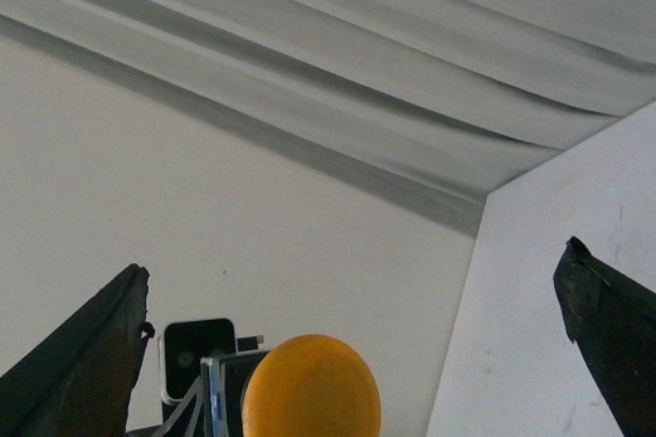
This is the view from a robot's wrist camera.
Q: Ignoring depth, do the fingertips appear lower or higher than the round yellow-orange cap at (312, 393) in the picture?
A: In the picture, the fingertips appear higher than the round yellow-orange cap at (312, 393).
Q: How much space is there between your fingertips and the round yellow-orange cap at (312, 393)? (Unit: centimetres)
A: The round yellow-orange cap at (312, 393) lies roughly 4.0 centimetres from the fingertips.
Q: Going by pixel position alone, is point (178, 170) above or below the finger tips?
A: In the shot, point (178, 170) is above the finger tips.
